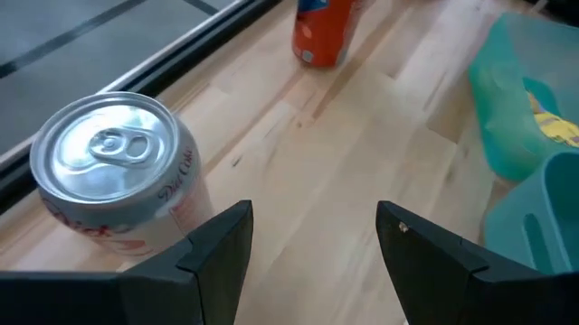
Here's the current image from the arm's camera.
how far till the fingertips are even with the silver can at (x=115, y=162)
10 millimeters
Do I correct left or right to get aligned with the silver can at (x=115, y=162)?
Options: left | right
left
